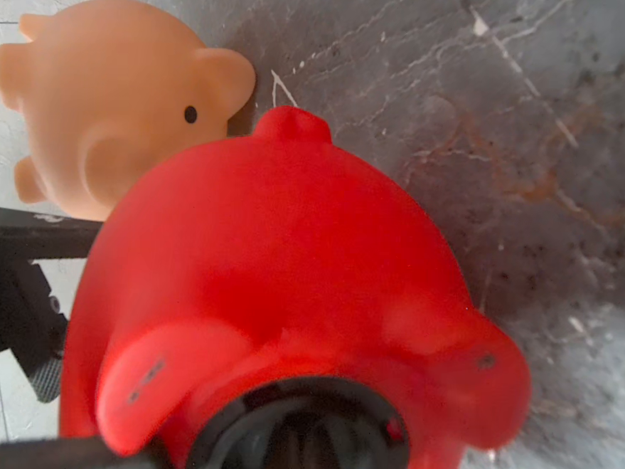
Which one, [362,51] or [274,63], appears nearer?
[362,51]

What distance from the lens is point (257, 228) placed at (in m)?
0.089

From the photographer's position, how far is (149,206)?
0.099m

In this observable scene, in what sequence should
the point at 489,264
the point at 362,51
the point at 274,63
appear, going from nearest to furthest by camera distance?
1. the point at 489,264
2. the point at 362,51
3. the point at 274,63

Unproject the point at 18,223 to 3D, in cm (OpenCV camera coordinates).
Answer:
(-9.6, -0.4, 15.5)

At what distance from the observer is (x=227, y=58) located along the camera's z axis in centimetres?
21.9

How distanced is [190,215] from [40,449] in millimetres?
42

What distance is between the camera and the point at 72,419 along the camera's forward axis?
0.095 meters

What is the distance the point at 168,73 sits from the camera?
0.205 meters

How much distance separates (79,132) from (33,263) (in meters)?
0.058

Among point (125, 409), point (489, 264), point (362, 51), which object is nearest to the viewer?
point (125, 409)

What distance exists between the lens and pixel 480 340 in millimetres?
83

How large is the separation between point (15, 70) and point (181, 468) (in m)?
0.181

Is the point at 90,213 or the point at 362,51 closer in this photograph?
the point at 362,51

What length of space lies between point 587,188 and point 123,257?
95mm

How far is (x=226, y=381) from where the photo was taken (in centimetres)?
8.1

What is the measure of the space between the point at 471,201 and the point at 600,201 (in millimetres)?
34

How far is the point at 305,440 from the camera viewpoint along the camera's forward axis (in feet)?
0.271

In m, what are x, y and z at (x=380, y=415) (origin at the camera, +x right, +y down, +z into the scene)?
(0.012, 0.030, 0.090)

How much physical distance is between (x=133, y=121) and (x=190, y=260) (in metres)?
0.135

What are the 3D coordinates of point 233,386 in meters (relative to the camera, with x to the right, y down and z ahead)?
(-0.013, 0.023, 0.082)

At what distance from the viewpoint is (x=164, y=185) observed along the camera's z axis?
4.03 inches

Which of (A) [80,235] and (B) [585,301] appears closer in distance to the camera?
(B) [585,301]
